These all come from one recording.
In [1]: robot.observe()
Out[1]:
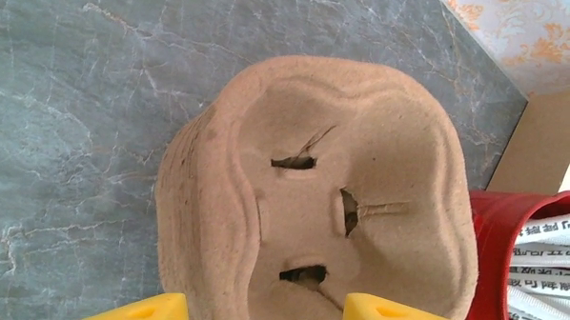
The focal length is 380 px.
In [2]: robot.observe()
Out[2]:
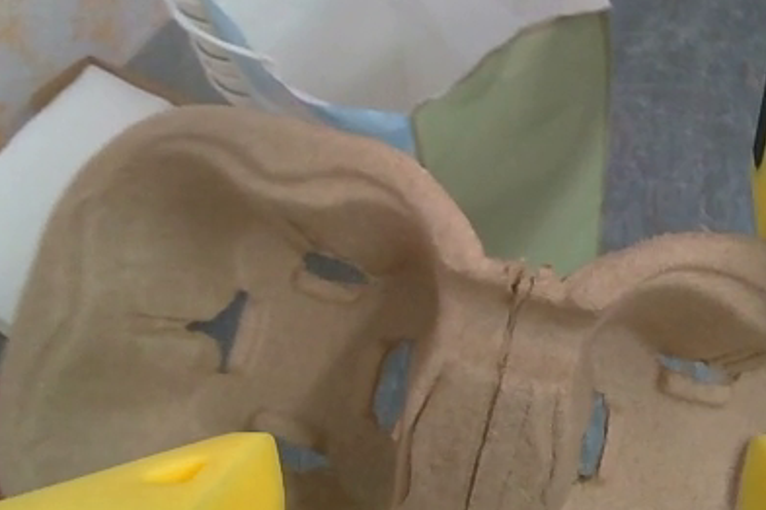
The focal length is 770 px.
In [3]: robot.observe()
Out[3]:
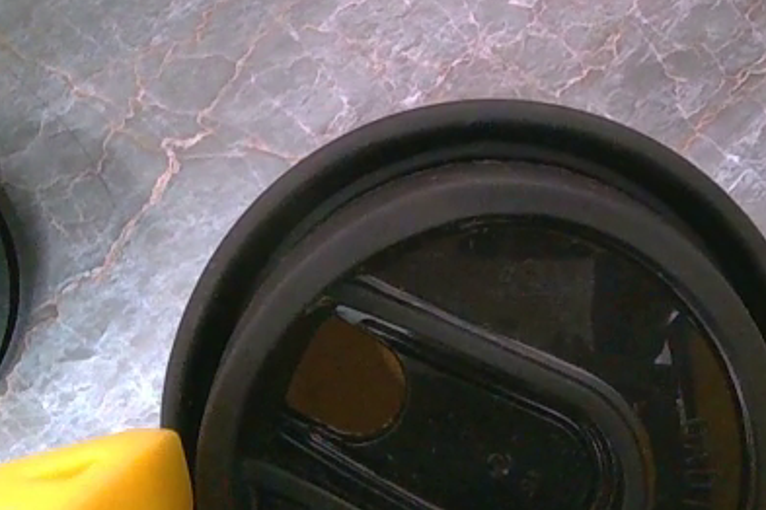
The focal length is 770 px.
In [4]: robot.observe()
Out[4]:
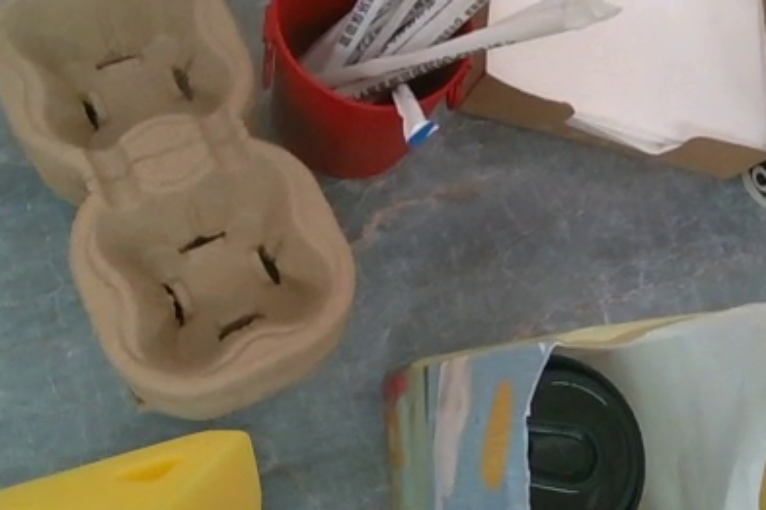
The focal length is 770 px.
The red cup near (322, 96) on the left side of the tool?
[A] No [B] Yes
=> B
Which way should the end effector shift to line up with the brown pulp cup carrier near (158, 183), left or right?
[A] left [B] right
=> A
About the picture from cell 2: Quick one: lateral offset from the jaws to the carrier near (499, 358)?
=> Left: 2 millimeters.
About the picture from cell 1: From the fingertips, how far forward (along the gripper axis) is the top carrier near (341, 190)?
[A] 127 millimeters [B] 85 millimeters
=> B
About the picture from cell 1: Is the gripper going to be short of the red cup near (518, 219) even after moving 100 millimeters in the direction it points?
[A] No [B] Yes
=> A
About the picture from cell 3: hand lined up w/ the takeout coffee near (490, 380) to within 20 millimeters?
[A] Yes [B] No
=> A
